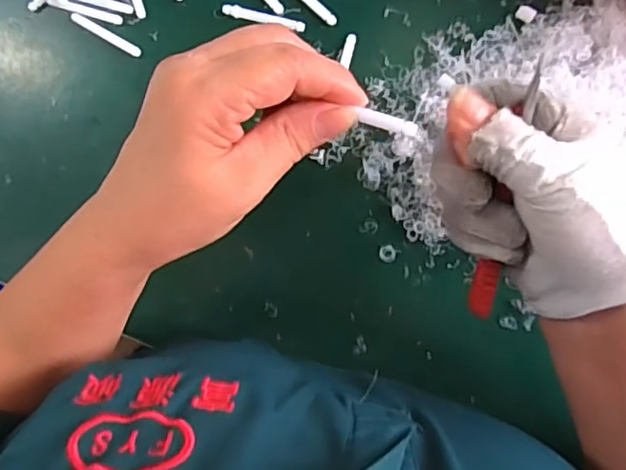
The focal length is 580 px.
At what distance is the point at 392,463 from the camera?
230 mm

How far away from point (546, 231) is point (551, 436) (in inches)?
7.17

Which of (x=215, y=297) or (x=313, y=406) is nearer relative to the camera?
(x=313, y=406)

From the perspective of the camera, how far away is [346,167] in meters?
0.39

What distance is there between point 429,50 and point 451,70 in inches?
0.83

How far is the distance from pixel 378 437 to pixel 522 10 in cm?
28.6

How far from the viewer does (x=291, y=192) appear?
15.54 inches

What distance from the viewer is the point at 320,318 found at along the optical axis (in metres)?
0.40

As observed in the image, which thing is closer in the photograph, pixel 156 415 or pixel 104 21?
pixel 156 415

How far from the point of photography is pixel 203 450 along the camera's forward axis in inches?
8.97

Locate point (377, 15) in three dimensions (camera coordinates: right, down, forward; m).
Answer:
(0.045, -0.152, 0.390)

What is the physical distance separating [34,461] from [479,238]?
8.30 inches

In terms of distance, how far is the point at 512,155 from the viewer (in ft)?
0.81

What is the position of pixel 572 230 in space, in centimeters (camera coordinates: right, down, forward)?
(10.6, -0.3, 25.0)

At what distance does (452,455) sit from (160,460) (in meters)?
0.12

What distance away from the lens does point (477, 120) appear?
0.25m

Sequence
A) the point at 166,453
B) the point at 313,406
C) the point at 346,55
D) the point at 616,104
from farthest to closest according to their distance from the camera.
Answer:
the point at 346,55 > the point at 616,104 > the point at 313,406 > the point at 166,453

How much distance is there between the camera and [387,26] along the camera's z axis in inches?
15.34

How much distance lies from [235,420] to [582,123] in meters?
0.20

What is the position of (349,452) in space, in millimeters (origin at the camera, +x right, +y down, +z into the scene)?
(13, 83, 241)

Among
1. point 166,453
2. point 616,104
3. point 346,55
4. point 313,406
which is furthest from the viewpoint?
point 346,55

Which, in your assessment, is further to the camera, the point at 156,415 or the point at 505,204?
the point at 505,204

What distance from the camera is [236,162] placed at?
235mm
